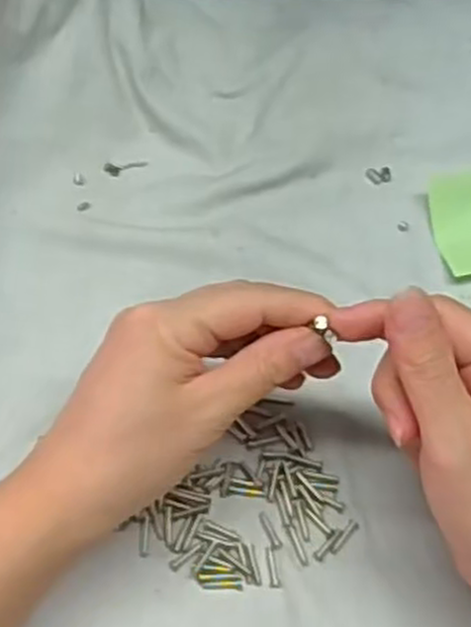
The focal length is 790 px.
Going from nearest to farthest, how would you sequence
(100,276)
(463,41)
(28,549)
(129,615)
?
(28,549)
(129,615)
(100,276)
(463,41)

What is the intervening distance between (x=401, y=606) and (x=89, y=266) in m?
0.22

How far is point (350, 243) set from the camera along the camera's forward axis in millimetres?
425

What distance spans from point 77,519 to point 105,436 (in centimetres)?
3.0

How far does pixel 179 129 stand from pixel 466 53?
0.566 ft

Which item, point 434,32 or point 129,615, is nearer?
point 129,615

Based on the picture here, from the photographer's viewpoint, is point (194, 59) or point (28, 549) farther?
point (194, 59)

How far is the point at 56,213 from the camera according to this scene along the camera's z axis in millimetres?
425

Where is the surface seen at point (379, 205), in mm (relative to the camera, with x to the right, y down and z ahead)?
(80, -60, 437)

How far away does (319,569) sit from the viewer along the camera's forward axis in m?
0.34

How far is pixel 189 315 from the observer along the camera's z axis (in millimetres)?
284

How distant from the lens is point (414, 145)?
454 millimetres

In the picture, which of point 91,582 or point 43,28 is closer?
point 91,582

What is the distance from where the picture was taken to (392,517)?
0.36m

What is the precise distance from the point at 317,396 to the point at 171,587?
109 mm

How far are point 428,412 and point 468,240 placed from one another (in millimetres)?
176

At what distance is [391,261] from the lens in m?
0.42

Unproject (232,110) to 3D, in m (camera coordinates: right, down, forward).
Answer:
(-0.002, -0.119, 0.455)

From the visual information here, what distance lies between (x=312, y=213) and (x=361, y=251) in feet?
0.12

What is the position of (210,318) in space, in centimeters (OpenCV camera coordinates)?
(-0.9, 0.2, 28.6)

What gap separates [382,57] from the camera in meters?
0.46

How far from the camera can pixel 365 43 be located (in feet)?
1.51

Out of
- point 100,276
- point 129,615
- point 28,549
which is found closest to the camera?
point 28,549
